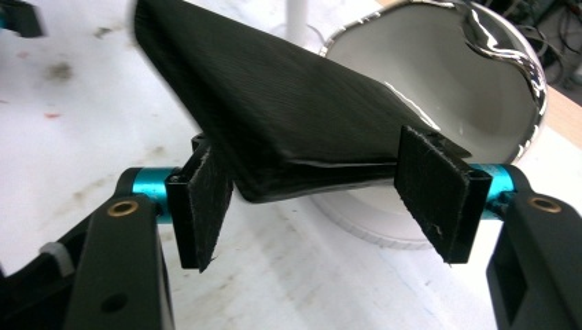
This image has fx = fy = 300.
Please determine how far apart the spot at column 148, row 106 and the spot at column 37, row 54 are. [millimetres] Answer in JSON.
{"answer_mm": 148}

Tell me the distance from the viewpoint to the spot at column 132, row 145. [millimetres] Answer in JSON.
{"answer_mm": 256}

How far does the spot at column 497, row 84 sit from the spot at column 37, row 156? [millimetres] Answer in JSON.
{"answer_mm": 344}

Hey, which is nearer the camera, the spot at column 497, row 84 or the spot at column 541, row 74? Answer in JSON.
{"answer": "spot at column 541, row 74"}

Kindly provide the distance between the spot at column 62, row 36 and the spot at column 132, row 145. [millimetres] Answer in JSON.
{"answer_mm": 177}

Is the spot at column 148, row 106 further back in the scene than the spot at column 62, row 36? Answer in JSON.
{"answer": false}

